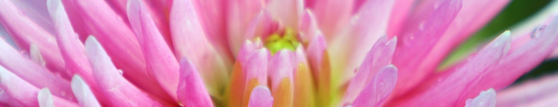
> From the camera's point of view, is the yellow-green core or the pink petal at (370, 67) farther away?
yellow-green core
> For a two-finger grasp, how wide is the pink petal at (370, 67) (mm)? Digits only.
5
